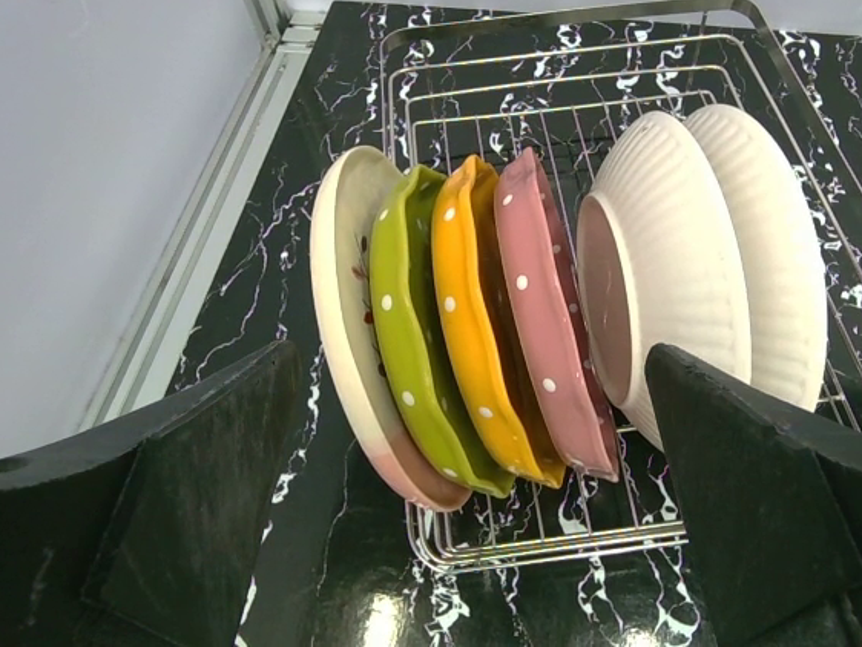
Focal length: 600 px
The distance from the fingertips to the white plate seen at x=761, y=187 is 181 millimetres.
From the fingertips, the distance to the petal-patterned plate seen at x=471, y=290 comes to 117 millimetres.
